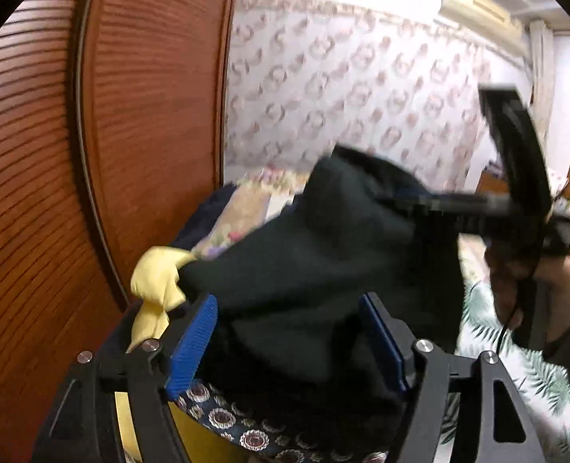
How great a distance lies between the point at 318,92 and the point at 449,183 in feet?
4.439

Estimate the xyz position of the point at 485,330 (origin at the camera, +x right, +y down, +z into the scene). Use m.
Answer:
(0.265, 0.129, 0.225)

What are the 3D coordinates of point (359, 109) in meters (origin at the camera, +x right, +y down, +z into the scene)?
(0.574, -0.953, 1.700)

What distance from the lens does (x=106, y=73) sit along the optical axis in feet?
1.131

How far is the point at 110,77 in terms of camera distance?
0.361 meters

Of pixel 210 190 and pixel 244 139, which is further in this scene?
pixel 244 139

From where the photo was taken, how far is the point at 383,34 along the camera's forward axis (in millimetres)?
1328

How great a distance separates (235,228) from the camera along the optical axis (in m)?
0.804

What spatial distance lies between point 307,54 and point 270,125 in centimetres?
67.6

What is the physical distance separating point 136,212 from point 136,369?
65.5cm

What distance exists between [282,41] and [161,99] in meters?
1.459

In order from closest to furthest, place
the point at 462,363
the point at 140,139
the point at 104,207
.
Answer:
the point at 462,363 → the point at 104,207 → the point at 140,139

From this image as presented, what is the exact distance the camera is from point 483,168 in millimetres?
1658

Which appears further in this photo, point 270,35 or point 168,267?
point 270,35

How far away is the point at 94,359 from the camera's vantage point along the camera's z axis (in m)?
0.062

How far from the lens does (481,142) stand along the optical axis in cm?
154.9

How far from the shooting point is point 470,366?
0.198 feet

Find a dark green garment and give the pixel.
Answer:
(302, 254)
